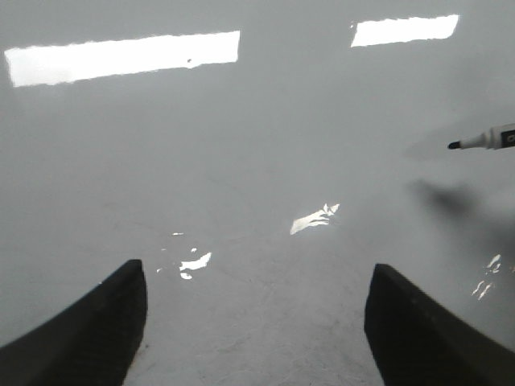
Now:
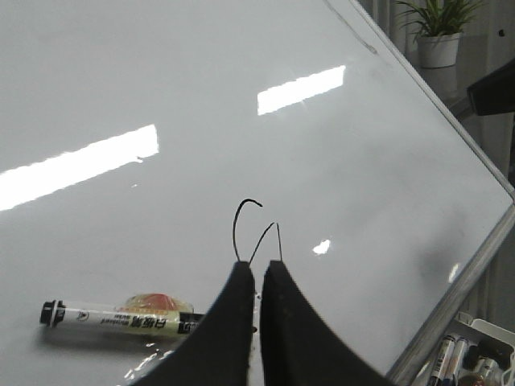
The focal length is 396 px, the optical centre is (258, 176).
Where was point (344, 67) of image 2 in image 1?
out of view
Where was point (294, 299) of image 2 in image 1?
on the gripper
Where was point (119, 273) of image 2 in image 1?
[250, 190]
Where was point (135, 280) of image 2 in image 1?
[265, 203]
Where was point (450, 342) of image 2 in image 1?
out of view
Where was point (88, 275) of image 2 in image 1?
[220, 184]
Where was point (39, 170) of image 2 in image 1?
[187, 44]
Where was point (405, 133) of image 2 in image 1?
out of view
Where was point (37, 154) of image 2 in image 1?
[187, 24]
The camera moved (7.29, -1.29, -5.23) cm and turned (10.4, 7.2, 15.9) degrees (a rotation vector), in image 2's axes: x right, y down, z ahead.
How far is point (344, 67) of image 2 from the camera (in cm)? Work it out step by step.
Match in image 1: out of view, so can't triangulate
Estimated depth ≈ 55.0 cm
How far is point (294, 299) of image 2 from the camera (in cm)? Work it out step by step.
Match in image 1: it moves with the camera, so can't triangulate
Estimated depth ≈ 9.0 cm
